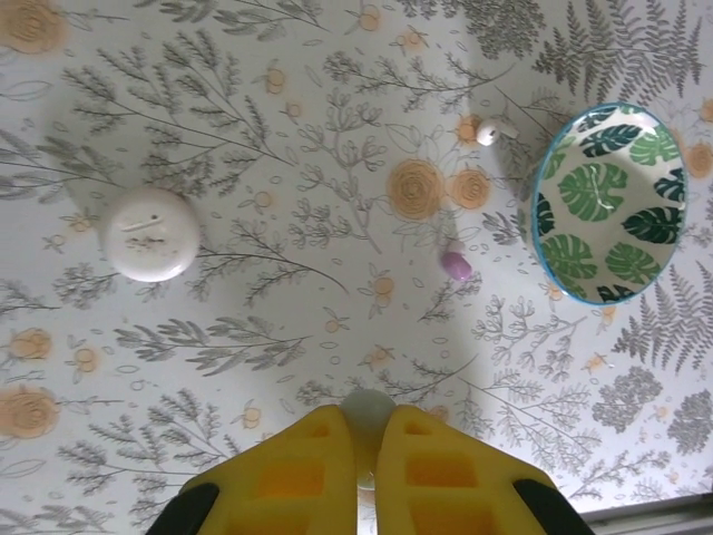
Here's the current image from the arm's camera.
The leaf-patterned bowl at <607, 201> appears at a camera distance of 31.1 cm.
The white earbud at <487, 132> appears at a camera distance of 28.0 cm.
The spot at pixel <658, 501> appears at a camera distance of 39.7 cm.
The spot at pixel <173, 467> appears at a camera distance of 26.1 cm.
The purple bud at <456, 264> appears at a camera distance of 28.6 cm.
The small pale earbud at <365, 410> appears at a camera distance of 8.6 cm.
